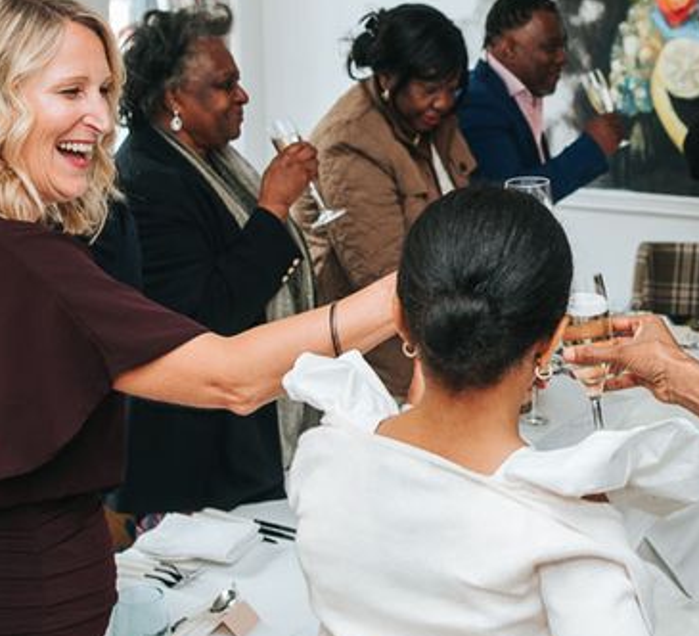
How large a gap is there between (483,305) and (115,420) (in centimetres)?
60

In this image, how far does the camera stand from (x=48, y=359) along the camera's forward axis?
5.59 feet

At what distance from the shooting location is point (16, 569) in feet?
5.83

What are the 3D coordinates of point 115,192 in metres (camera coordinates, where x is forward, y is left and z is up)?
(2.14, 0.35, 0.19)

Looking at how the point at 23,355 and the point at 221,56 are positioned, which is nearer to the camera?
the point at 23,355

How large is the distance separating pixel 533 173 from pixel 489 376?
290cm

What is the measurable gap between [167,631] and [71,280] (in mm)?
687

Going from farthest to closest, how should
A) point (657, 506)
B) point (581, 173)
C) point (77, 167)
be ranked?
1. point (581, 173)
2. point (77, 167)
3. point (657, 506)

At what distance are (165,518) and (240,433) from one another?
61 cm

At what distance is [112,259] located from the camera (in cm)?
269

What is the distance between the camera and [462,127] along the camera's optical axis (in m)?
4.24

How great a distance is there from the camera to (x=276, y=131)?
3328 mm

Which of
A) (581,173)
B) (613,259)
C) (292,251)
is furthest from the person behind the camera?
(613,259)

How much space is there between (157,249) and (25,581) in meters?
1.42

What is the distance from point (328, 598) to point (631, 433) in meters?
0.36

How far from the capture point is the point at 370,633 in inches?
58.6

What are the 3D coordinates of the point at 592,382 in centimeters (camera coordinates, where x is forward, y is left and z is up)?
(200, -34, -9)

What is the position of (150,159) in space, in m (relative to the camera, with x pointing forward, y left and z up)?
(3.18, 0.44, 0.35)

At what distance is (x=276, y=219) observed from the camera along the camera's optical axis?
3.13 metres

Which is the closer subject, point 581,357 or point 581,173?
point 581,357

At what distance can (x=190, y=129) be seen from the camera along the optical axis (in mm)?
3260

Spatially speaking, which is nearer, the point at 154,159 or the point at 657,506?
the point at 657,506

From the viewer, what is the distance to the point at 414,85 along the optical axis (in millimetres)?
3687
